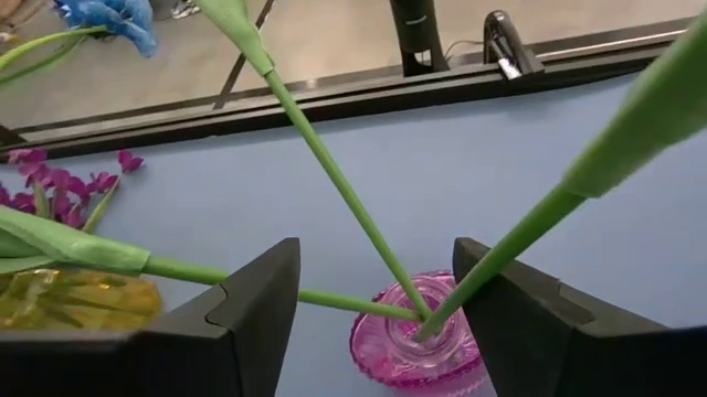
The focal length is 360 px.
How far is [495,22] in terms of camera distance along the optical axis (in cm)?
26.7

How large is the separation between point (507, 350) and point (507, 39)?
0.244 m

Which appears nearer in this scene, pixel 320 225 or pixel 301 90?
pixel 320 225

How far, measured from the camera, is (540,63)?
25.0 centimetres

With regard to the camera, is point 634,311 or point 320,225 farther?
point 320,225

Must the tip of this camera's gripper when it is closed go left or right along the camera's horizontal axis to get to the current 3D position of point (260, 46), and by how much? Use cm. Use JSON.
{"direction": "left", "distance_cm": 4.1}

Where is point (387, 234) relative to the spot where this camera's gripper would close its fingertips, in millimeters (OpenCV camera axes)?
(14, 10, 144)

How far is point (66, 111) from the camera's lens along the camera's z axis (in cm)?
242.6

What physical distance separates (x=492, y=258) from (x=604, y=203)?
182 millimetres

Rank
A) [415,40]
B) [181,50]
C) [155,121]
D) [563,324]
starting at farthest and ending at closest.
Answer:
[181,50] > [415,40] > [155,121] > [563,324]

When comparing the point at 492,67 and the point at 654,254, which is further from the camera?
the point at 492,67

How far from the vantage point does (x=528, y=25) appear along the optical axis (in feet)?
5.078

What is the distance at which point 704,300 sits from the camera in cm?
17.5

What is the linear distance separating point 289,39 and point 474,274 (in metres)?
2.190

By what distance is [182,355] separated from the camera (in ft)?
0.134

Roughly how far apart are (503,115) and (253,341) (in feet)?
0.870

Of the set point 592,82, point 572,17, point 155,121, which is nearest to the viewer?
point 592,82

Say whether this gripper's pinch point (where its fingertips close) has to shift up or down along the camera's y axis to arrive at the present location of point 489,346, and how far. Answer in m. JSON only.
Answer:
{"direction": "down", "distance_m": 0.019}

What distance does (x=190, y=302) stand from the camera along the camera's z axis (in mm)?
65

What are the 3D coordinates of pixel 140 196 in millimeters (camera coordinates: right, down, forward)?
(-218, 3, 366)

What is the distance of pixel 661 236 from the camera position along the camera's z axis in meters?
0.196

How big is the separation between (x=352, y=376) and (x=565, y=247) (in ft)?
0.480

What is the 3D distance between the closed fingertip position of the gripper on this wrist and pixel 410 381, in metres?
0.059

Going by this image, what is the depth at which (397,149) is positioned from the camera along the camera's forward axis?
0.293 m

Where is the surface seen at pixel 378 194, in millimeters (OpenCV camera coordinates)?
(20, 0, 274)

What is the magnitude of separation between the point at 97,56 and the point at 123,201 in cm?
320.5

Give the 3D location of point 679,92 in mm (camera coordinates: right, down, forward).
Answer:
(35, -11, 37)
